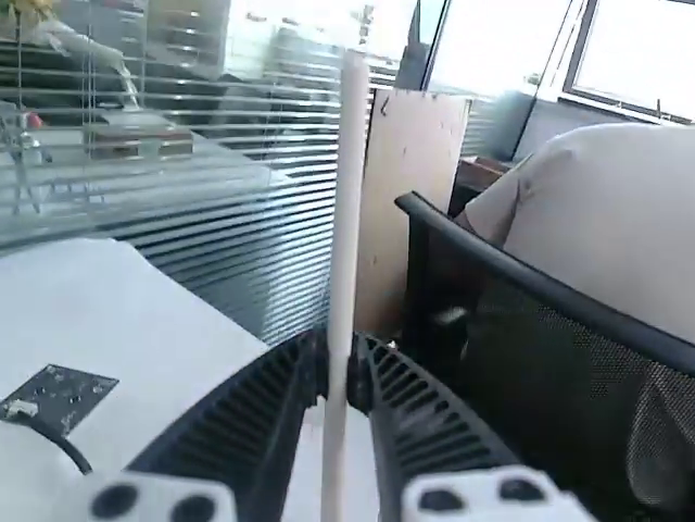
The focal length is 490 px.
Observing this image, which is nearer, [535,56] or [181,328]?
[181,328]

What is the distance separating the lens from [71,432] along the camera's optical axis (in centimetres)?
36.9

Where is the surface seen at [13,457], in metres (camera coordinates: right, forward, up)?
(-0.247, 0.348, -0.140)

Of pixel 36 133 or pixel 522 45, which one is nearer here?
pixel 36 133

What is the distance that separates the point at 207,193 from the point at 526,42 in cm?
108.8

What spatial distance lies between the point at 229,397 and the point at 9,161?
62.4 centimetres

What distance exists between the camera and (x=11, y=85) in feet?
1.79

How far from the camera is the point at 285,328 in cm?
104.3

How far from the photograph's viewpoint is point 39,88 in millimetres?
568

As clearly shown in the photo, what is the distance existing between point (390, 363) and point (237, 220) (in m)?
0.78

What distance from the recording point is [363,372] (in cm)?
12.0

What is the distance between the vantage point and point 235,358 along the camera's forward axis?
0.49 metres

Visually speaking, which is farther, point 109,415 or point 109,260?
point 109,260

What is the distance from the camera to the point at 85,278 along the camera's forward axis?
0.54 meters

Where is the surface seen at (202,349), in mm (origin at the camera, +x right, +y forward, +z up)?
(-156, 488, -88)

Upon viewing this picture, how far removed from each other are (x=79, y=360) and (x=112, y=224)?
305mm

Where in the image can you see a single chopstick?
(348,196)

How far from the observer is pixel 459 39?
45.25 inches
